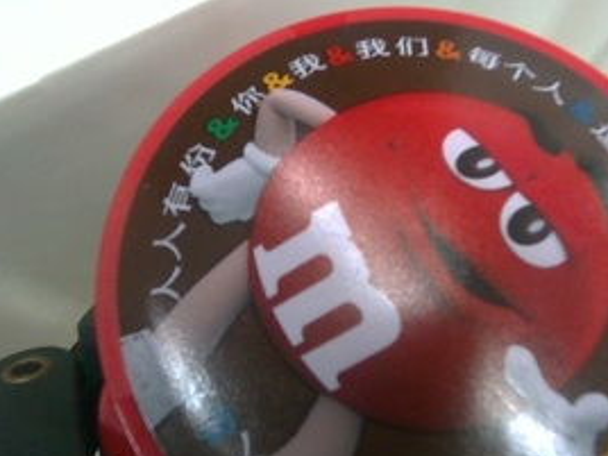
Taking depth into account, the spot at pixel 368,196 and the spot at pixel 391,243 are 0.005 m apart.
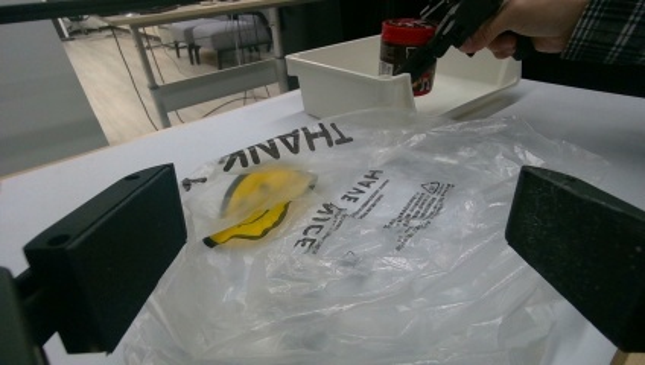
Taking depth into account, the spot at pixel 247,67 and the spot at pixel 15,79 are 0.796 m apart.
